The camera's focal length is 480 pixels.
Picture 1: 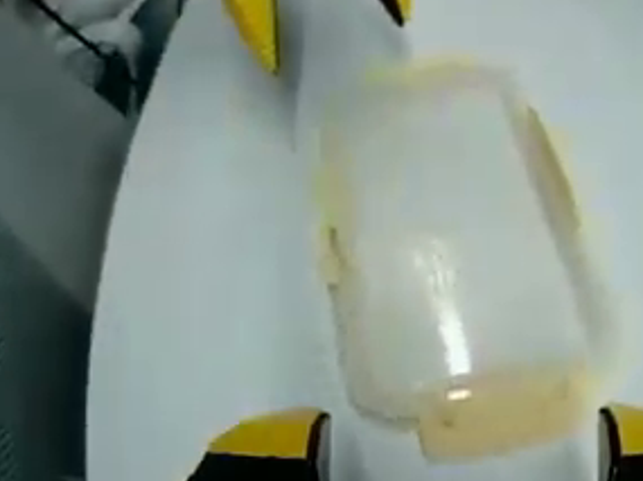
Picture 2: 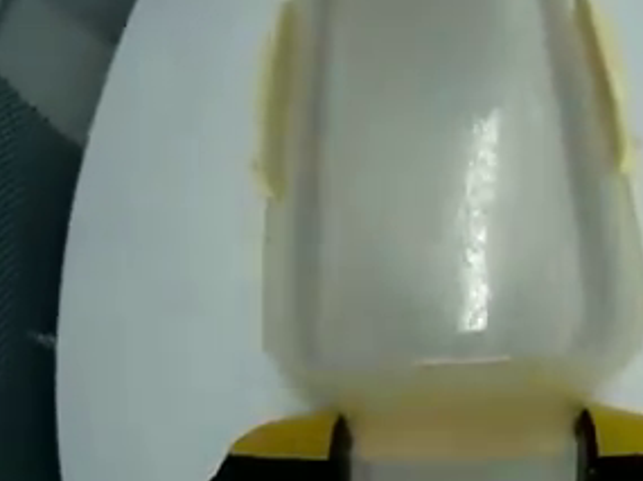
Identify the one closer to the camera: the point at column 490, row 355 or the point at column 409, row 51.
the point at column 490, row 355
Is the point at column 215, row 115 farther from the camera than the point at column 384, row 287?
yes
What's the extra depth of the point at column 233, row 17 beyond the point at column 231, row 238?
28 mm
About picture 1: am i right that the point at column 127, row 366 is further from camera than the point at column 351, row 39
no
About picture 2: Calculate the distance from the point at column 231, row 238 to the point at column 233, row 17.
106 mm
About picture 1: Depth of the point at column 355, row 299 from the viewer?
203 mm
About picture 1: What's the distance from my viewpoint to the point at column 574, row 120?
223 mm
